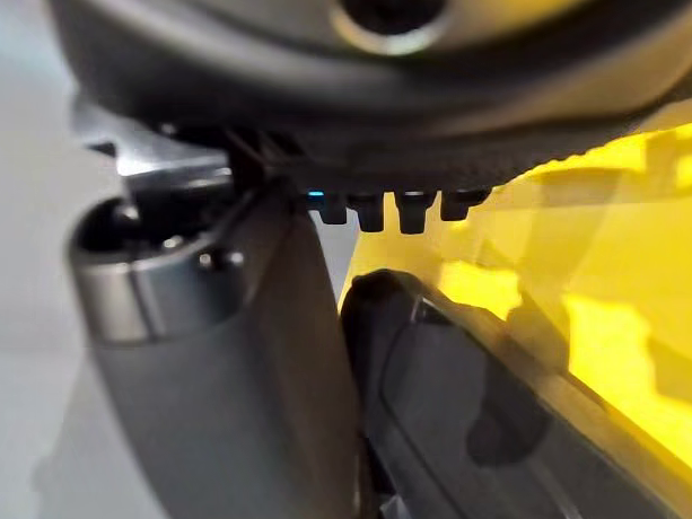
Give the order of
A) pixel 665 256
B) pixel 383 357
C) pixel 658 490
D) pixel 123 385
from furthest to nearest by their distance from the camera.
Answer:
pixel 383 357
pixel 665 256
pixel 658 490
pixel 123 385

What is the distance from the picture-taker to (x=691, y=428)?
4.45 inches

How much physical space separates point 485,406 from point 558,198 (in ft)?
0.400

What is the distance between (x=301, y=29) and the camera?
0.139ft

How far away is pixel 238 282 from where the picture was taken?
0.051m

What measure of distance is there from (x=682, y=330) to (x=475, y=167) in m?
0.120

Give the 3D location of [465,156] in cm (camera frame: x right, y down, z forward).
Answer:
(2.4, -2.1, 6.8)

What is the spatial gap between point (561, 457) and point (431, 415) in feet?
0.190

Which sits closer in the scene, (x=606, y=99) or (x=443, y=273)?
(x=606, y=99)

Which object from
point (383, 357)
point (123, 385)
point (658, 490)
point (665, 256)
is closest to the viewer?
point (123, 385)

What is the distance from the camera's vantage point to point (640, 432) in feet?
0.413

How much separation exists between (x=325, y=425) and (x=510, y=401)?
79 mm

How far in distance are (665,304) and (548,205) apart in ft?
0.248

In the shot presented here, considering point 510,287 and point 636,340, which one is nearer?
point 636,340

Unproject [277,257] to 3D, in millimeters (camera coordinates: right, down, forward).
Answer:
(-12, 0, 62)

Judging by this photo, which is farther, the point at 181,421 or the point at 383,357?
the point at 383,357

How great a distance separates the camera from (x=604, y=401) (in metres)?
0.139

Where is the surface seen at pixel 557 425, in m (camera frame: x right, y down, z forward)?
(0.068, 0.054, 0.107)

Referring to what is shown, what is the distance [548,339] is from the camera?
16.8 cm

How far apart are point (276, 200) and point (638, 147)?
0.178 m

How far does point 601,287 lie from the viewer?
153mm

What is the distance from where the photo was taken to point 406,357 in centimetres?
17.6

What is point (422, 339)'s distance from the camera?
16.9 cm
